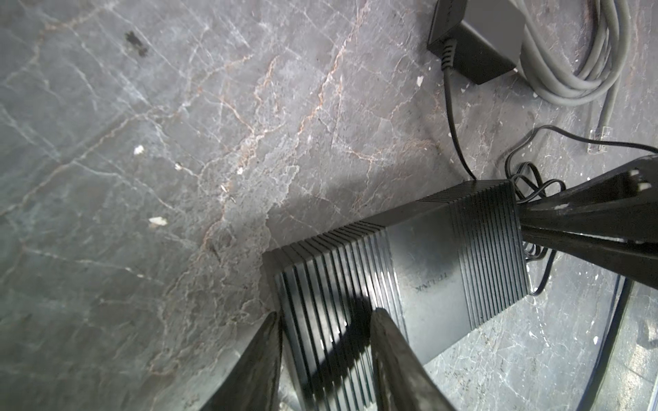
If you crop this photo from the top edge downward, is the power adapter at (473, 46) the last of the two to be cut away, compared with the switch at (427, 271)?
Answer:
no
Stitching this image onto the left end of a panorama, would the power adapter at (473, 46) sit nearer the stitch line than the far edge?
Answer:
yes
